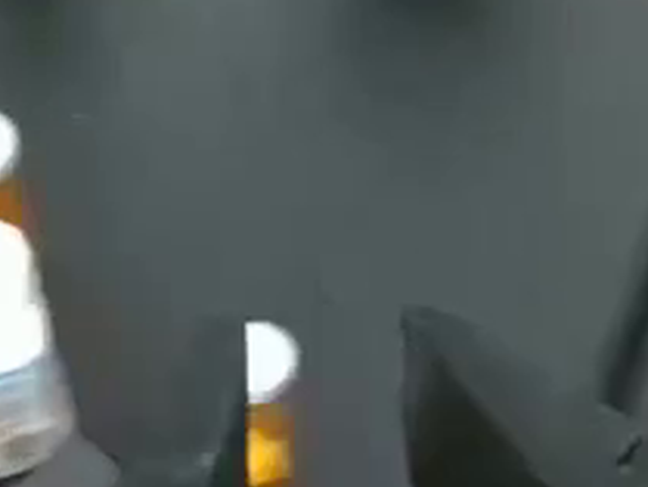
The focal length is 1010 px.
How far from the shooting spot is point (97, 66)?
0.510 m

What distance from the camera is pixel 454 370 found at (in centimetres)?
8.9

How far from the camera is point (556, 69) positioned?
508 millimetres

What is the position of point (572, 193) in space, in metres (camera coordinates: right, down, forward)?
(0.106, -0.022, 0.446)

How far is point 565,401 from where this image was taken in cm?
8.3

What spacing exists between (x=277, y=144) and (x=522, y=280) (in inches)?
5.17

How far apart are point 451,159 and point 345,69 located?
0.083 metres

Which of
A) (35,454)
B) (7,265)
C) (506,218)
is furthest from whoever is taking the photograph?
(506,218)

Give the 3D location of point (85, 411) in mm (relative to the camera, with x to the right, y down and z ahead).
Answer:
(-88, 61, 364)

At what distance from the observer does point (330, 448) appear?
1.163 ft

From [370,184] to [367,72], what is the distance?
0.272ft

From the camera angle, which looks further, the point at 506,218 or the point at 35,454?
the point at 506,218

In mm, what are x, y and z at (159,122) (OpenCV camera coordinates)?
(-81, -59, 480)

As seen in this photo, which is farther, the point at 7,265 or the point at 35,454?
the point at 35,454

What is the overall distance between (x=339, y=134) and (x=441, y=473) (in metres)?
0.386

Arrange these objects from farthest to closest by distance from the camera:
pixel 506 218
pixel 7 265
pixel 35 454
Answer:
pixel 506 218, pixel 35 454, pixel 7 265

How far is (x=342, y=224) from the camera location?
1.416 feet

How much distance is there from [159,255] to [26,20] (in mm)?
204

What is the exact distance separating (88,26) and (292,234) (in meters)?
0.196

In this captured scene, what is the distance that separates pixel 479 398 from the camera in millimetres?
83

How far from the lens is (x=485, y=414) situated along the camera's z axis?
8.1 cm

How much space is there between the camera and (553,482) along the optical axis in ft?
0.230
